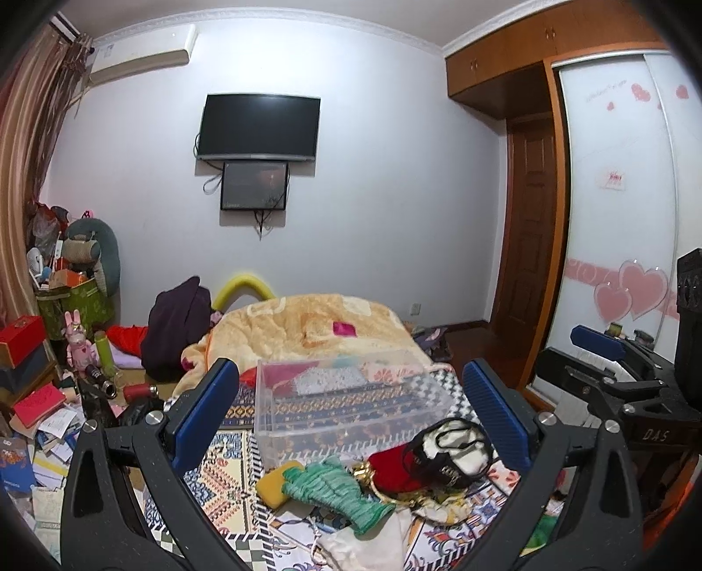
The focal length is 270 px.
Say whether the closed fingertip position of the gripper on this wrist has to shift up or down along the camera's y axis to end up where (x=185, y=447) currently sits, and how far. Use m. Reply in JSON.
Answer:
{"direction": "down", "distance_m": 0.017}

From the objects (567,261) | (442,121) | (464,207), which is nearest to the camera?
(567,261)

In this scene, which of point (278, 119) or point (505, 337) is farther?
point (505, 337)

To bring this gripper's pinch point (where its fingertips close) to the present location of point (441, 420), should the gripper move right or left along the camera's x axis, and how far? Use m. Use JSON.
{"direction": "right", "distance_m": 0.119}

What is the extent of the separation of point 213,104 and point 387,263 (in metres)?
1.613

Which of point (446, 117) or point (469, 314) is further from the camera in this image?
point (469, 314)

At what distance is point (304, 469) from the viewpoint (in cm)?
25.2

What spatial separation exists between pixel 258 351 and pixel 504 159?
253.4cm

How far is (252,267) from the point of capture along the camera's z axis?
5.337ft

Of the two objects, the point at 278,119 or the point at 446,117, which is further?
the point at 446,117

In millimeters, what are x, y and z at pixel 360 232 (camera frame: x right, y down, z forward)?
(59, -349, 1811)

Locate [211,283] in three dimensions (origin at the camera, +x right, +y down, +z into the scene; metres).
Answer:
(-0.889, -0.004, 1.553)

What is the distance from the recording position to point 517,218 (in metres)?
2.011

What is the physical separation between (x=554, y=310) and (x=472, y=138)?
160.3 centimetres

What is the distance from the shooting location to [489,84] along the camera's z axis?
1367mm

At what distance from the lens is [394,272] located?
1.982 m

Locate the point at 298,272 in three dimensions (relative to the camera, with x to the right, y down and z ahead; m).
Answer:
(-0.349, -0.075, 1.735)

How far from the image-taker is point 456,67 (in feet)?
5.164

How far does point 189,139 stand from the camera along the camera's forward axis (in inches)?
50.28

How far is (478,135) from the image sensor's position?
76.76 inches

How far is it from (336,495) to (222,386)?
21.0 centimetres

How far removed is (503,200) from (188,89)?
8.814ft

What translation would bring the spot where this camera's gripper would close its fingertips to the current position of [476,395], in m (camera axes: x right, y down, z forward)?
(0.052, 0.012, -0.033)

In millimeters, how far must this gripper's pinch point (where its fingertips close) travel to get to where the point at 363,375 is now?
353

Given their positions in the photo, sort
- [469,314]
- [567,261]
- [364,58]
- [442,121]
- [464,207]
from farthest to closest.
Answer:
[469,314], [464,207], [442,121], [364,58], [567,261]

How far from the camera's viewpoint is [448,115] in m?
1.808

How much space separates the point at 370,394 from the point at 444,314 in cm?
198.2
